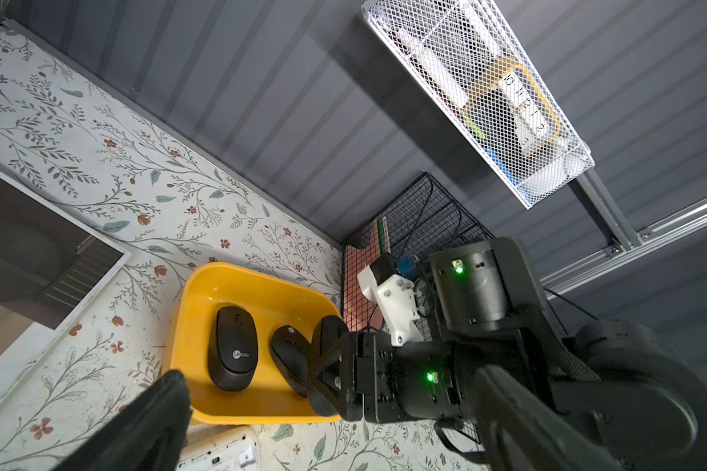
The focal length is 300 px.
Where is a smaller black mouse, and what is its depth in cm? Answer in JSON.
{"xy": [233, 346], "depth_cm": 36.1}
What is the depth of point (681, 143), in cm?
54.1
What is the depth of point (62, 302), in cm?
26.9
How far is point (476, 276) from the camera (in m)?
0.212
